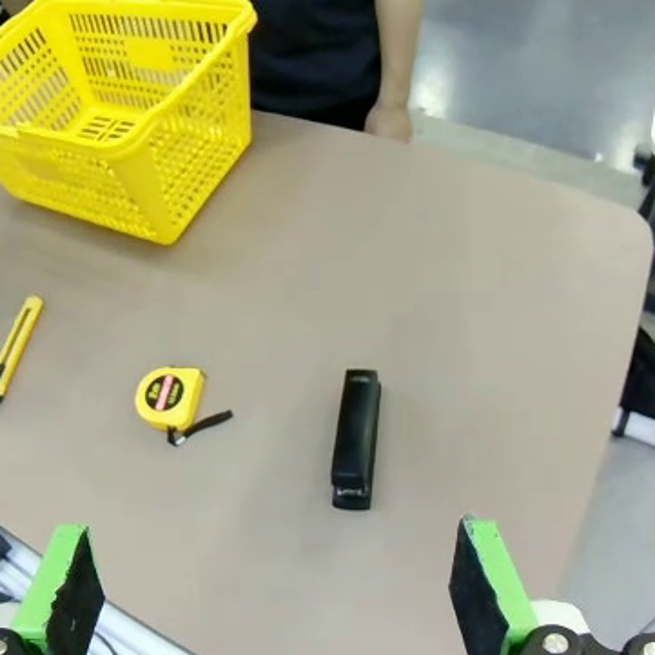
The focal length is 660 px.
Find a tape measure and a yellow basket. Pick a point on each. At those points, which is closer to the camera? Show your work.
Tape measure: at (169, 392), depth ≈ 61.5 cm
Yellow basket: at (106, 109), depth ≈ 89.0 cm
Depths: 61.5 < 89.0
Closer: tape measure
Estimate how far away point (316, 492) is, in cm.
55.7
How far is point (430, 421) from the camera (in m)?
0.571
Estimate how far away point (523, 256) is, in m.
0.643
